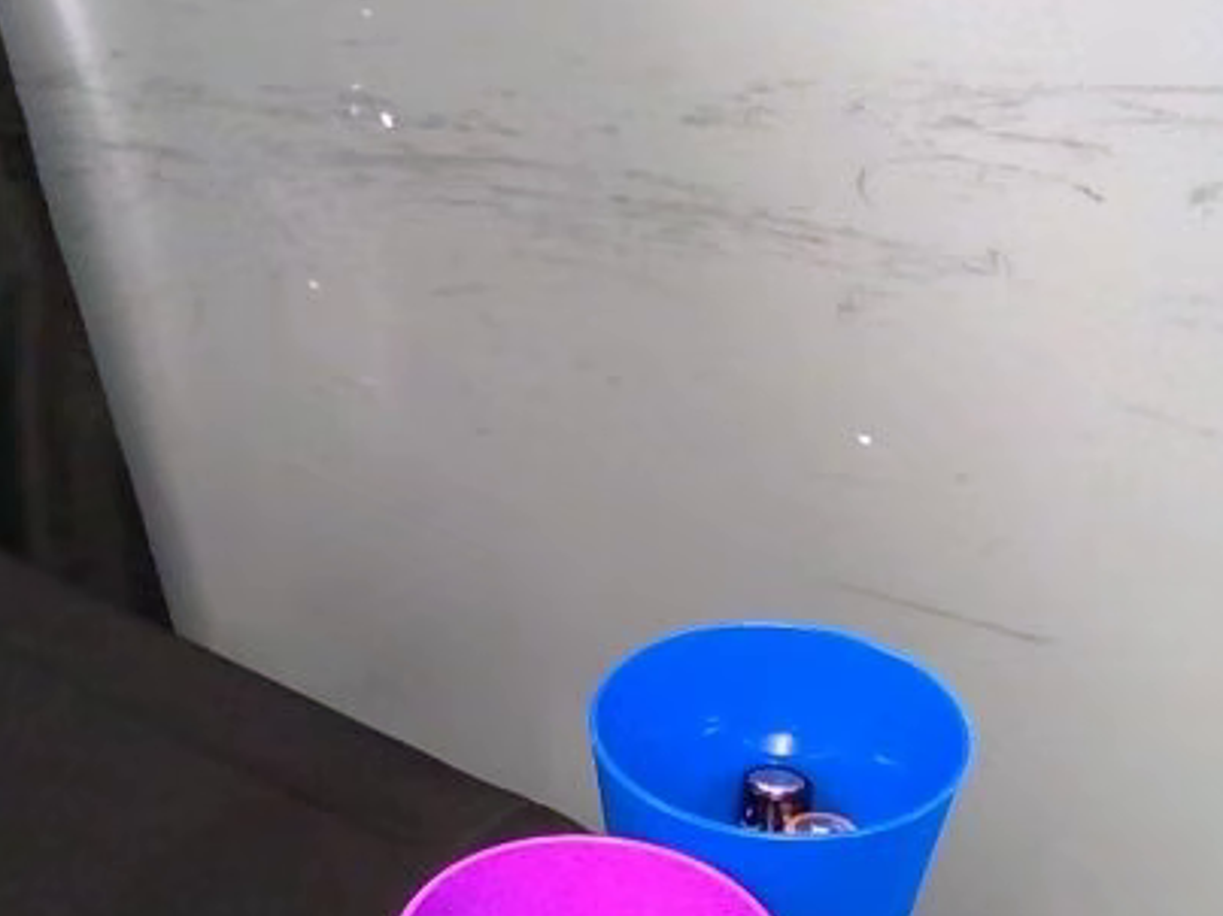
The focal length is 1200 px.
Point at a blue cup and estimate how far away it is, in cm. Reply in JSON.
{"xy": [705, 708], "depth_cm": 23.4}
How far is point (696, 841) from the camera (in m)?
0.183
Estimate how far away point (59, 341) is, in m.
0.896
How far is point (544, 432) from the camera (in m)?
0.759
